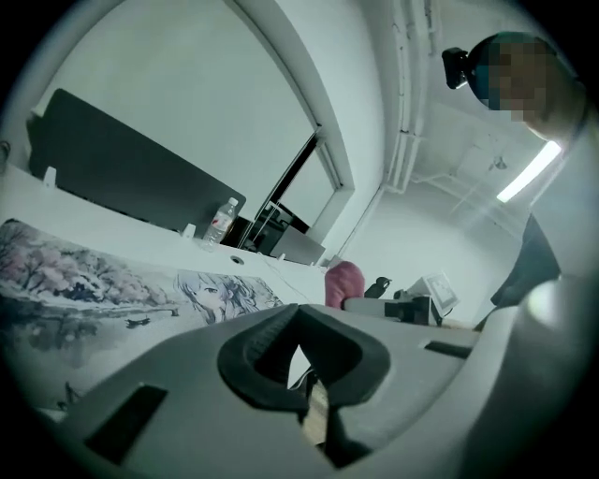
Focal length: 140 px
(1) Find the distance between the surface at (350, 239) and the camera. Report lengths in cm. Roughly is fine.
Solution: 253 centimetres
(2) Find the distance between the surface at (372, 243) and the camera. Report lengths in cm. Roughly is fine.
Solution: 246 centimetres
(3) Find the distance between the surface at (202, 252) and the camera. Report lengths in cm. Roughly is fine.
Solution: 46 centimetres
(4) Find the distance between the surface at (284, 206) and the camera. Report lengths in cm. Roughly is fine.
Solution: 116 centimetres
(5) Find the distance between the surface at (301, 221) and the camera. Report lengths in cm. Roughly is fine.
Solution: 151 centimetres
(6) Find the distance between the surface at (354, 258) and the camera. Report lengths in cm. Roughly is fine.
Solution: 254 centimetres
